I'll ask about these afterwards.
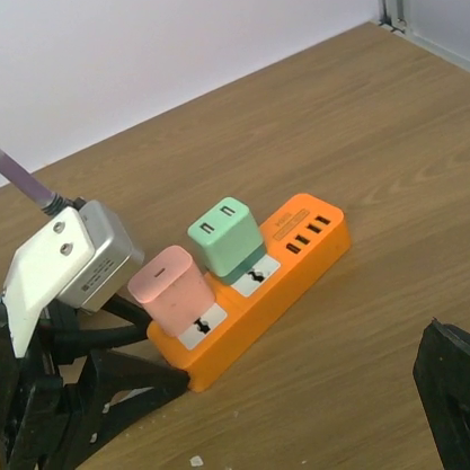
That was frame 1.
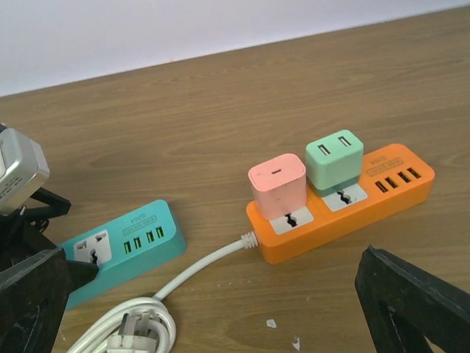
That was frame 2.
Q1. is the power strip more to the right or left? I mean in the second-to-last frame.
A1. right

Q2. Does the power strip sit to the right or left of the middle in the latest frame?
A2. left

